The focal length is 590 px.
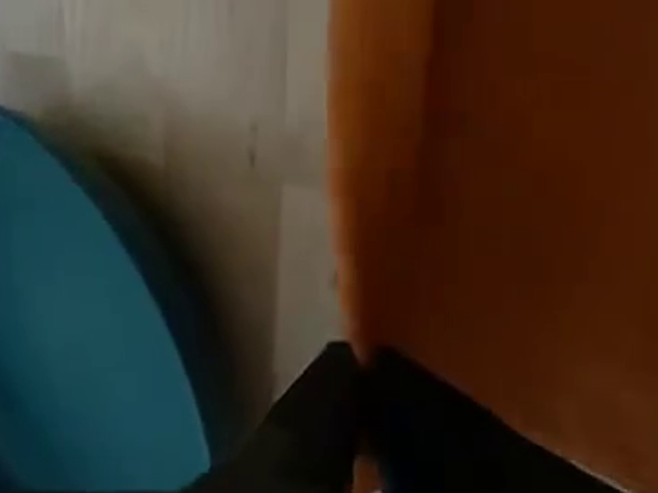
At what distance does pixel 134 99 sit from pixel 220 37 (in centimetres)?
3.9

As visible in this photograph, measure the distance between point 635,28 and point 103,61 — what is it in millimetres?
142

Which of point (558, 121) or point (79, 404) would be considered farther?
point (79, 404)

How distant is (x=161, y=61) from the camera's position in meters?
0.164

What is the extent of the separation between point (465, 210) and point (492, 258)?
0.036ft

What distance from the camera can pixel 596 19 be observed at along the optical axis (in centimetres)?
10.2

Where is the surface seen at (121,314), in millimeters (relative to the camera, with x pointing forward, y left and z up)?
(197, 71, -23)

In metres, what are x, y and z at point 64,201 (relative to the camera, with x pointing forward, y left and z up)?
(0.193, 0.088, 0.015)

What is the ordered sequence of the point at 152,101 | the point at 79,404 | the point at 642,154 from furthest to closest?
the point at 79,404 → the point at 152,101 → the point at 642,154

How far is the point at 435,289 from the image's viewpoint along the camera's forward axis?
5.05 inches

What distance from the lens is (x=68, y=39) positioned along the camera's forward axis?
0.182 meters

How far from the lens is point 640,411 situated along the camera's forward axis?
0.112 m

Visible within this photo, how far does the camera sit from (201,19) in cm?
15.2

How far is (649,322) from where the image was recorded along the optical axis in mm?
108

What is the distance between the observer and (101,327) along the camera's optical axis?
20.6 cm

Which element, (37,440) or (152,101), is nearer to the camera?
(152,101)

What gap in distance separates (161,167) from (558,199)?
4.45 inches
